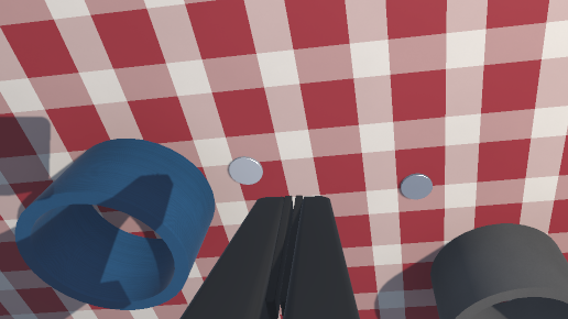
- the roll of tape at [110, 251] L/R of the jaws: Left.
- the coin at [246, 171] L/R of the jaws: Left.
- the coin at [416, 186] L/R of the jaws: Right.
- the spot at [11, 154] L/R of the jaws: Left.
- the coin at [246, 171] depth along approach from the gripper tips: 11.8 centimetres.
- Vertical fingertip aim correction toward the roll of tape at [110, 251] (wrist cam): Down.
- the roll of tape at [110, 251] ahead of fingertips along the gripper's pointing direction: 10.4 centimetres.
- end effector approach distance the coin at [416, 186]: 11.7 centimetres.
